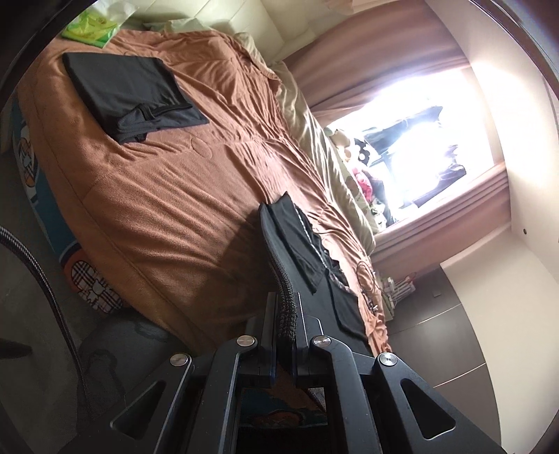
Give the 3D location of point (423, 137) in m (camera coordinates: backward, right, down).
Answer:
(-1.815, 1.612, -1.182)

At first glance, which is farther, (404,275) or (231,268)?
(404,275)

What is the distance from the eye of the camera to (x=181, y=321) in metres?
0.211

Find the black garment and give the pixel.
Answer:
(306, 251)

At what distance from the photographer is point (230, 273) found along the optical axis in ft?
0.945

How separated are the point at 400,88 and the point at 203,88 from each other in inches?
64.78

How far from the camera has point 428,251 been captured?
6.129ft

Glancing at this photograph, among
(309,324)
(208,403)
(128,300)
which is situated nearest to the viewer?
(208,403)

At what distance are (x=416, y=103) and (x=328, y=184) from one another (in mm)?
1643

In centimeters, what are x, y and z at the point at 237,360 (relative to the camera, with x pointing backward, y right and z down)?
(-6.7, -1.5, 4.2)

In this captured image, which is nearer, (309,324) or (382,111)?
(309,324)

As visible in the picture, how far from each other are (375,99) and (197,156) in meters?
1.665

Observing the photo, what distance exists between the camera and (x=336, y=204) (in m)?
1.404

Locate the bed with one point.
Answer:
(158, 195)

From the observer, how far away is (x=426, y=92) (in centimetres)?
157.1

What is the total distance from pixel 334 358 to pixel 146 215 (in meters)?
0.229

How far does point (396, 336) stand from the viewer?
171.2 cm

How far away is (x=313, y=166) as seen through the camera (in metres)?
1.122

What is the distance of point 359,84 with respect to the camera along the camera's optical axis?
1319 millimetres
